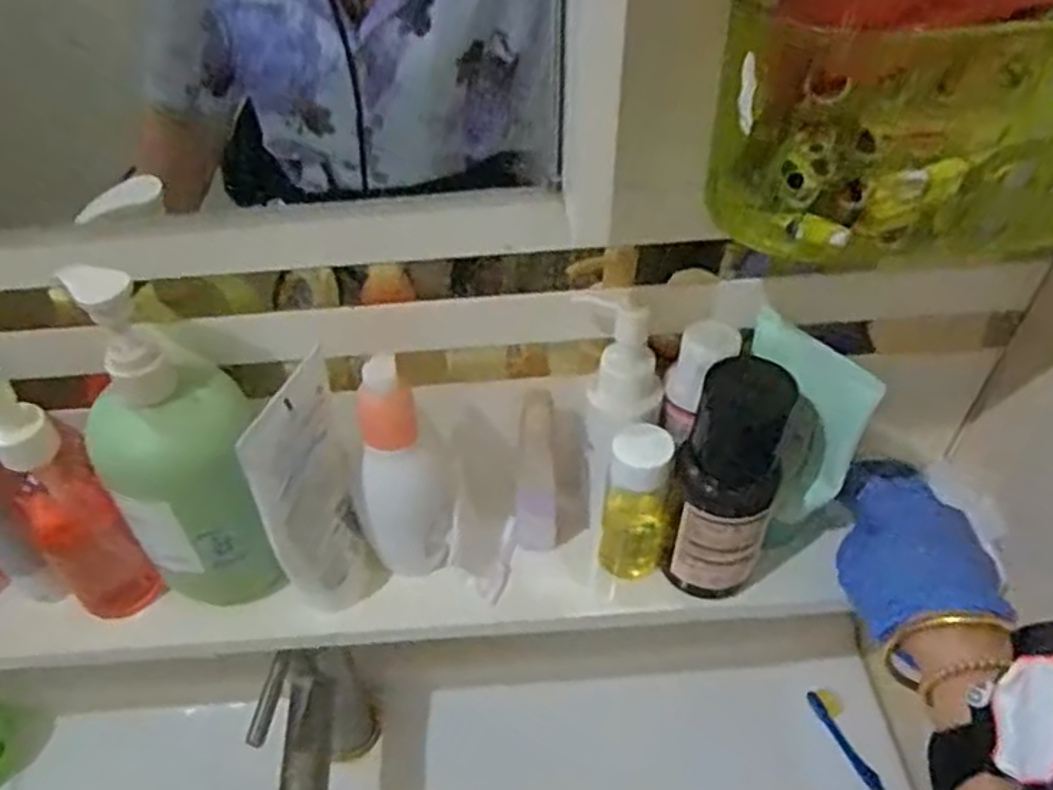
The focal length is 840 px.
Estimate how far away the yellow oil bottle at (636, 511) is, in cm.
44.9
